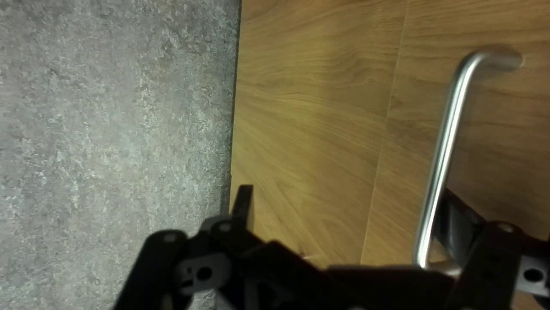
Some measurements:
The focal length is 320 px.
depth to the surface at [257, 41] (mm) = 591
depth to the surface at [103, 82] (mm) = 744
depth to the surface at [523, 74] (mm) = 156
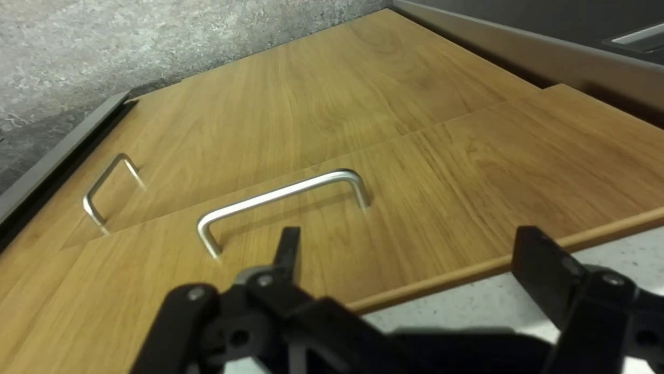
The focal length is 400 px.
depth to the drawer at [446, 211] (mm) = 221
depth to the surface at [277, 23] (mm) = 881
depth to the surface at [622, 317] (mm) = 92
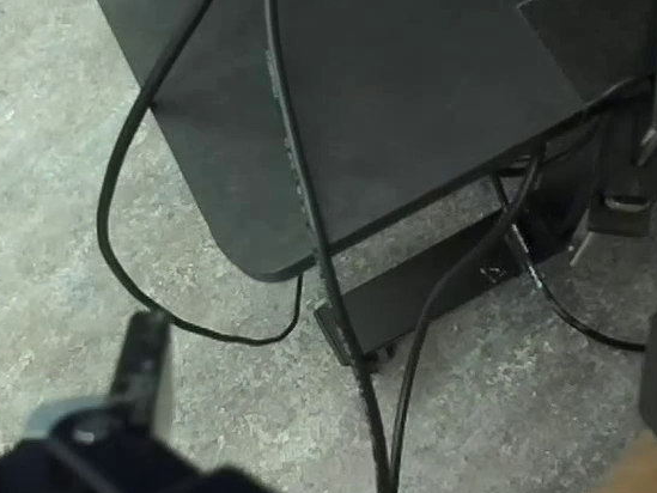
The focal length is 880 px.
depth to the surface at [406, 74] (mm) = 306
depth to the surface at [467, 241] (mm) = 981
depth to the surface at [291, 227] (mm) = 300
